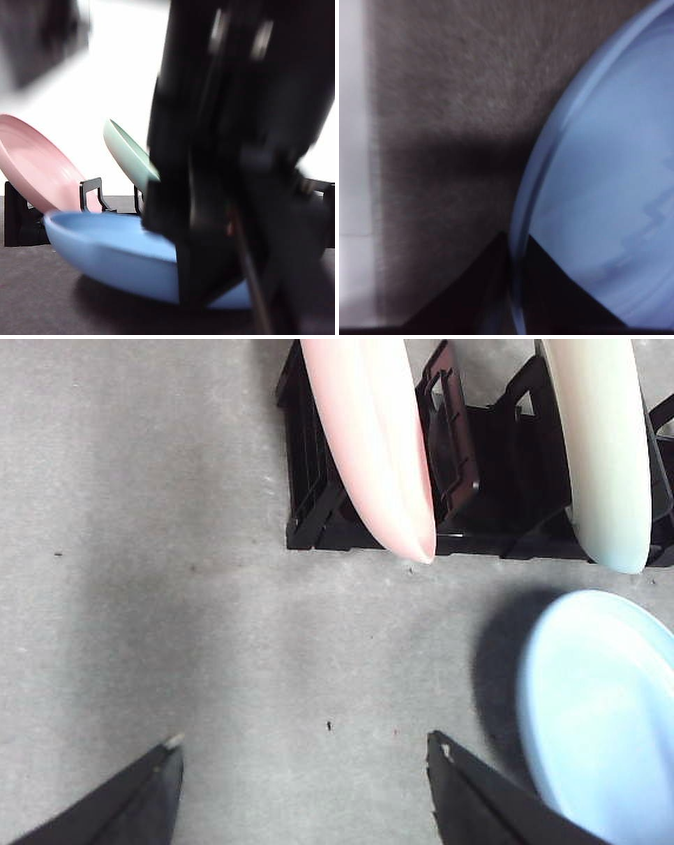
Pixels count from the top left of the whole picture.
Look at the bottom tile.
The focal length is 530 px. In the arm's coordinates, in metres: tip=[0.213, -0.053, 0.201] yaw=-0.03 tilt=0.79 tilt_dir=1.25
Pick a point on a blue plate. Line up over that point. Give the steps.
Blue plate: at (598, 703)
Spot straight below the gripper: (215, 801)
Error right in the image: about 0.256 m
Error up in the image: about 0.068 m
Image right, in the arm's axes = (cos(yaw), sin(yaw)) = (cos(-0.03), sin(-0.03)) = (1.000, -0.030)
Image up, in the arm's axes = (-sin(yaw), cos(yaw)) = (0.030, 1.000)
Move = error right * image right + error up * image up = 0.256 * (1.000, -0.030) + 0.068 * (0.030, 1.000) = (0.258, 0.060) m
Goal = tip + move = (0.213, -0.053) + (0.258, 0.060) = (0.471, 0.007) m
Distance to move = sqrt(0.258^2 + 0.060^2) = 0.265 m
Lined up to begin with (within 0.02 m)? 0.265 >= 0.02, so no
